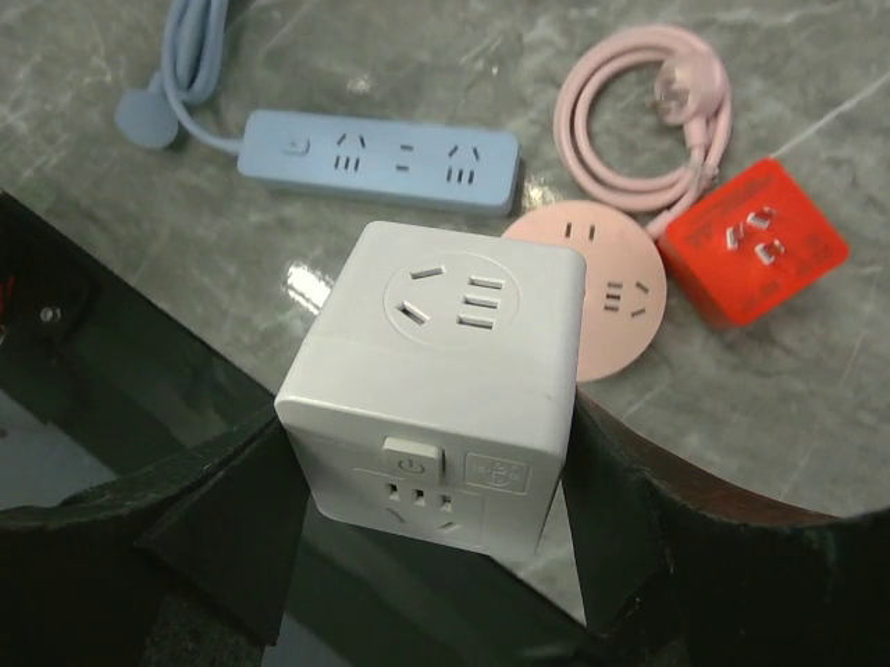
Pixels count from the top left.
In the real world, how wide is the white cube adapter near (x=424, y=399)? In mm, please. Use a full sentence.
A grasp on the white cube adapter near (x=424, y=399) requires a jaw opening of about 57 mm.
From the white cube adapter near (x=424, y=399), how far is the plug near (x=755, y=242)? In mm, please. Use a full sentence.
The distance of the white cube adapter near (x=424, y=399) from the plug near (x=755, y=242) is about 212 mm.
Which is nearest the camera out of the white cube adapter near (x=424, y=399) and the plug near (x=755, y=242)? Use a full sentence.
Looking at the white cube adapter near (x=424, y=399) and the plug near (x=755, y=242), what sits nearer the lens is the white cube adapter.
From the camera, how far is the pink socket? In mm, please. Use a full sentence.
Measured from the camera, the pink socket is 294 mm away.
